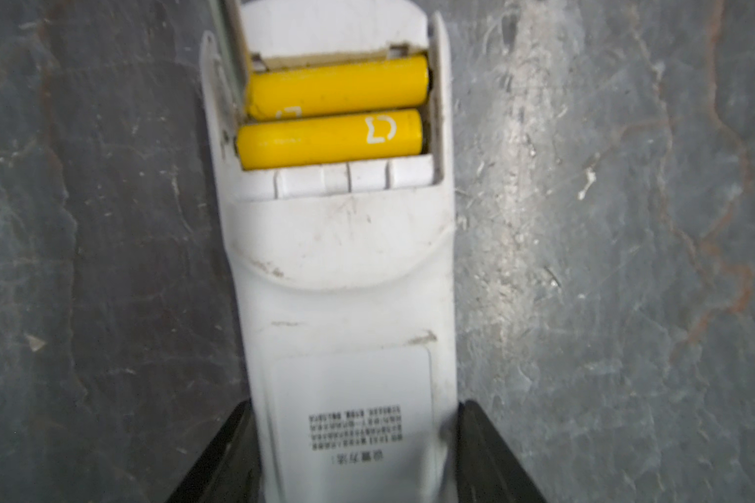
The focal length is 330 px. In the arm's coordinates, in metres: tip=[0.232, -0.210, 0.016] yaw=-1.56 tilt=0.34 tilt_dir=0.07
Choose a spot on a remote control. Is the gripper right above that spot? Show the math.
Remote control: pixel (350, 307)
Going straight down, the gripper lands at: (355, 425)
Gap right in the picture ~ -0.001 m
Gap up in the picture ~ 0.036 m
Picture right, in the arm's axes = (cos(yaw), sin(yaw)) = (cos(-1.56), sin(-1.56)) = (0.011, -1.000)
Picture up, in the arm's axes = (-sin(yaw), cos(yaw)) = (1.000, 0.011)
Move = gap right * picture right + gap up * picture up = -0.001 * (0.011, -1.000) + 0.036 * (1.000, 0.011) = (0.036, 0.001) m
Goal = tip + move = (0.232, -0.210) + (0.036, 0.001) = (0.268, -0.209) m
Length of the move = sqrt(0.036**2 + 0.001**2) = 0.036 m
Lined up (within 0.02 m)? 0.036 >= 0.02, so no
